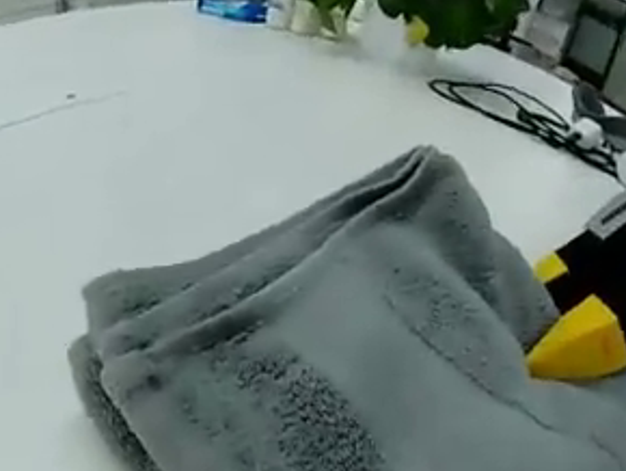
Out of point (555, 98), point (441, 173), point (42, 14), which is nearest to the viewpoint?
point (441, 173)

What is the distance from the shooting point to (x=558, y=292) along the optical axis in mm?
192

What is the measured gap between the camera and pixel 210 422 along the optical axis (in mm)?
110

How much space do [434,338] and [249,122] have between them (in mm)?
272

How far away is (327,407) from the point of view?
12.0cm

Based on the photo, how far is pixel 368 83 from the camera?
1.853 feet

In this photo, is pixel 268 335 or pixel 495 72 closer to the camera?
pixel 268 335

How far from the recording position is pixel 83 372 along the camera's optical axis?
0.126m

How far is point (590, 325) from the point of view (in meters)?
0.153

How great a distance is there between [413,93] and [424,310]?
471 mm

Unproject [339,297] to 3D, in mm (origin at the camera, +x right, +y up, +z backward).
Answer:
(9, -20, -153)

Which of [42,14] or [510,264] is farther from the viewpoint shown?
[42,14]

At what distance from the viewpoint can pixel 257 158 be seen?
12.49 inches

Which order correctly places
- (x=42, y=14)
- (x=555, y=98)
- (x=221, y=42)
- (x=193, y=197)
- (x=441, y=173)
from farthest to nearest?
(x=42, y=14), (x=555, y=98), (x=221, y=42), (x=193, y=197), (x=441, y=173)

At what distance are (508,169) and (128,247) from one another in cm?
36.3

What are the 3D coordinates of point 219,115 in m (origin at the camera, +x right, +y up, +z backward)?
(-0.077, 0.103, -0.373)

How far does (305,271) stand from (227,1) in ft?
2.730

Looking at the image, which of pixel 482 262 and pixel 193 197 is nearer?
pixel 482 262

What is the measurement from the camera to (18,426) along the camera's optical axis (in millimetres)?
125

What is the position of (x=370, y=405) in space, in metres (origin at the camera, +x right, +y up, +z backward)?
(0.017, -0.048, -0.125)

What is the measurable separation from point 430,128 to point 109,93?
32.0 centimetres

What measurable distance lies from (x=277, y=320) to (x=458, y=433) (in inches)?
2.61

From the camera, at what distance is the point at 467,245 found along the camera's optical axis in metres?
0.183
